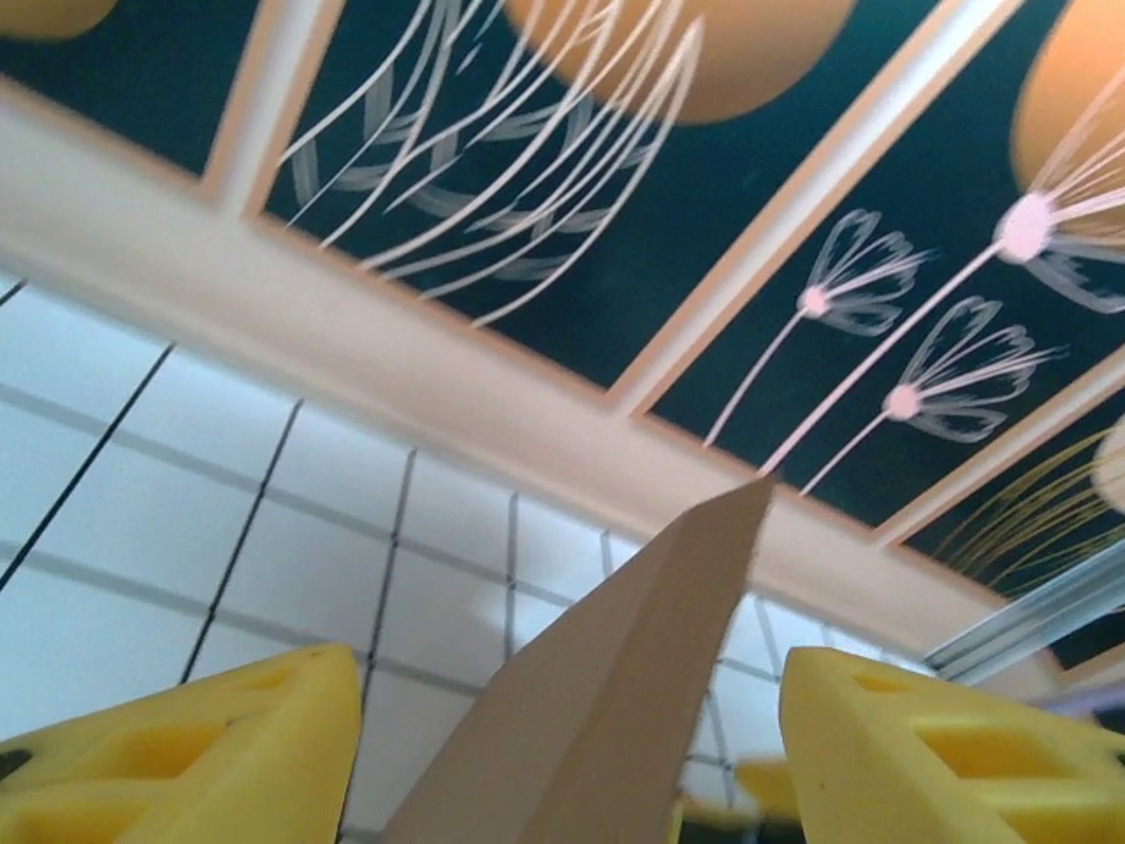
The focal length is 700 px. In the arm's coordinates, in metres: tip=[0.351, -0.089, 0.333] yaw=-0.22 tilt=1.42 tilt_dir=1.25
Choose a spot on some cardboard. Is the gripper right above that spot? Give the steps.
Cardboard: at (568, 751)
Where the gripper would land: below the image
Gap right in the image ≈ 0.075 m
Gap up in the image ≈ 0.060 m
Image right, in the arm's axes = (cos(yaw), sin(yaw)) = (cos(-0.22), sin(-0.22)) = (0.976, -0.218)
Image up, in the arm's axes = (-sin(yaw), cos(yaw)) = (0.218, 0.976)
Move = gap right × image right + gap up × image up = 0.075 × (0.976, -0.218) + 0.060 × (0.218, 0.976) = (0.086, 0.042) m
New position = tip + move = (0.351, -0.089) + (0.086, 0.042) = (0.437, -0.047) m
Length of the move = √(0.086² + 0.042²) = 0.096 m
Lined up (within 0.02 m)? 0.096 ≥ 0.02, so no
